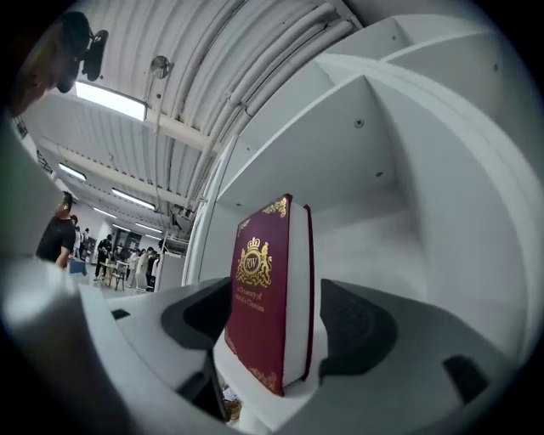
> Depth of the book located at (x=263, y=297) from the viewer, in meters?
0.127 meters
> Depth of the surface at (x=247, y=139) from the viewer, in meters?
0.483 meters
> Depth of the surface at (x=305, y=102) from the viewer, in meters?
0.332 meters
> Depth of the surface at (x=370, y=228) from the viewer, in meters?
0.241 meters
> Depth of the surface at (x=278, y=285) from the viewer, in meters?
0.117 meters
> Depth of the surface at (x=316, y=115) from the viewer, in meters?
0.135 meters
